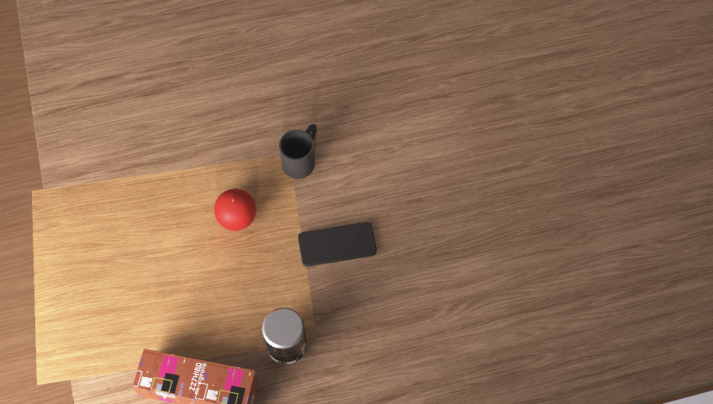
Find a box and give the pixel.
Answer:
(192,380)

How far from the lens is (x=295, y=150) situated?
1.97 metres

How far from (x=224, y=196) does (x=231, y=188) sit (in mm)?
30

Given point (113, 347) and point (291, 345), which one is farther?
point (113, 347)

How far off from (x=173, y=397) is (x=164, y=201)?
405 mm

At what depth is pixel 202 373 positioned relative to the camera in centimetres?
171.8

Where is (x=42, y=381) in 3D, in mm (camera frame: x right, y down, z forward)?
(-567, 324, 1779)

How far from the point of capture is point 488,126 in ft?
6.57

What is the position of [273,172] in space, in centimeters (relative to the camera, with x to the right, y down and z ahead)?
(-16.4, -5.9, 195.6)

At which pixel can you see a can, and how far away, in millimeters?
(284, 335), 1702 millimeters

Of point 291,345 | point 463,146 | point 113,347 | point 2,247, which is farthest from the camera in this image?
point 2,247

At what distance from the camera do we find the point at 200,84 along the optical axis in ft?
6.69

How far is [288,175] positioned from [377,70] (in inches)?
11.94

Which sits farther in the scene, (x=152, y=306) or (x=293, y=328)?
(x=152, y=306)

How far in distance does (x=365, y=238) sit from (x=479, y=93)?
404mm

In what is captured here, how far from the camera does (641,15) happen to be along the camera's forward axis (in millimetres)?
2116

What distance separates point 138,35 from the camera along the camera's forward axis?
2.09 m

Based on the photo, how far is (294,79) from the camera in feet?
6.71

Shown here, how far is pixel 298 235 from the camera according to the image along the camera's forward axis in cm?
189.1
